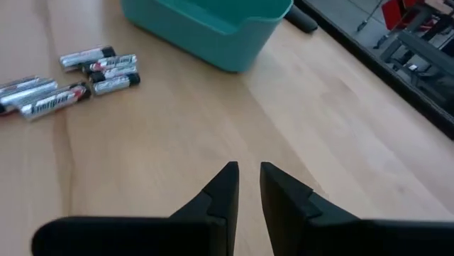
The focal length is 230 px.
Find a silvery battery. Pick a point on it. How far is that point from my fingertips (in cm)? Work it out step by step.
Where the fingertips would meet: at (250, 168), depth ≈ 10.9 cm
Silvery battery: at (51, 102), depth ≈ 17.6 cm
Ahead = object depth - fingertip depth = 17.6 - 10.9 = 6.7 cm
Right of the fingertips ≈ -14.8 cm
Down from the fingertips ≈ -4.0 cm
Total distance = sqrt(ahead^2 + right^2 + down^2) = sqrt(6.7^2 + (-14.8)^2 + (-4.0)^2) = 16.7 cm
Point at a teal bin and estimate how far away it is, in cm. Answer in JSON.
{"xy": [228, 25], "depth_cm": 36.4}
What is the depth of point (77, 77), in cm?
21.0
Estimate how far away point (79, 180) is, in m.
0.155
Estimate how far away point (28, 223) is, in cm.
13.2
